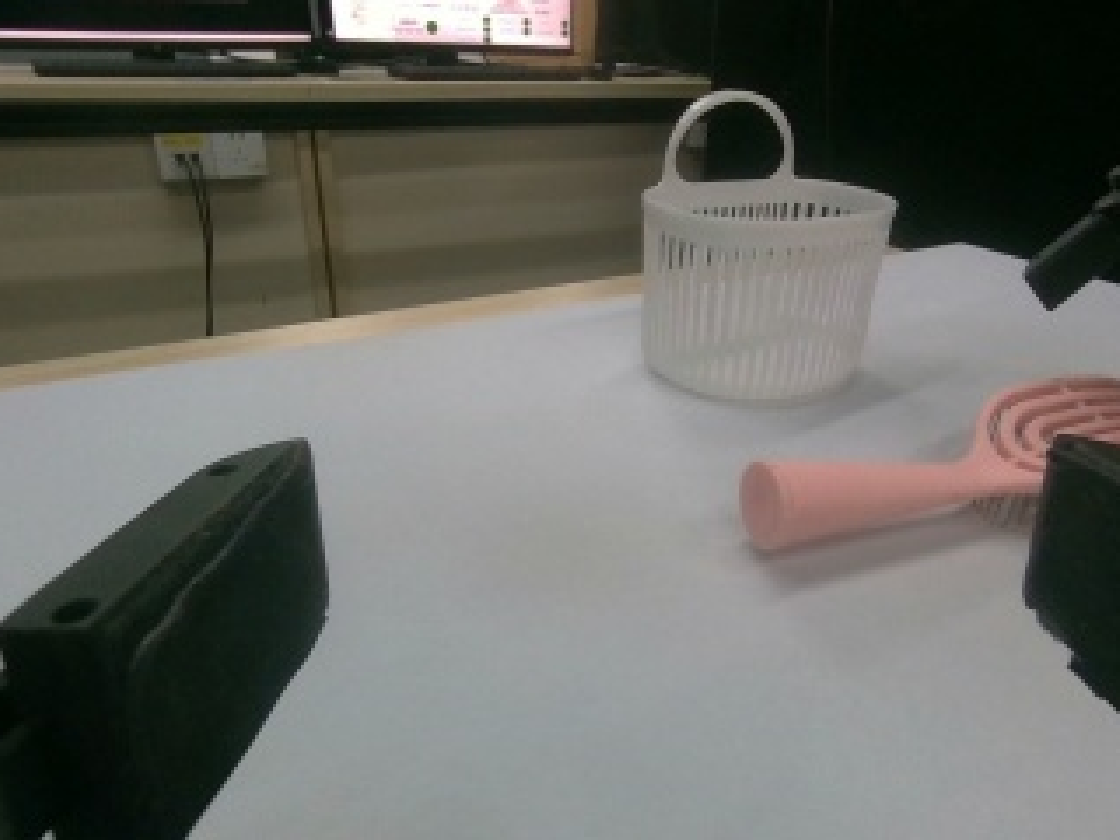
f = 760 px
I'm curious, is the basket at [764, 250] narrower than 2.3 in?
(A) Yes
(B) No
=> B
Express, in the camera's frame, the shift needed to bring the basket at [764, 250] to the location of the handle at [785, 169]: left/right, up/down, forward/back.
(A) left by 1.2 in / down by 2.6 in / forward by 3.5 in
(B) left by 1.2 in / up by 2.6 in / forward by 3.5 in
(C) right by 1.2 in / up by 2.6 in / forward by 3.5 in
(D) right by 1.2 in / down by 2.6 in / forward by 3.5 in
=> C
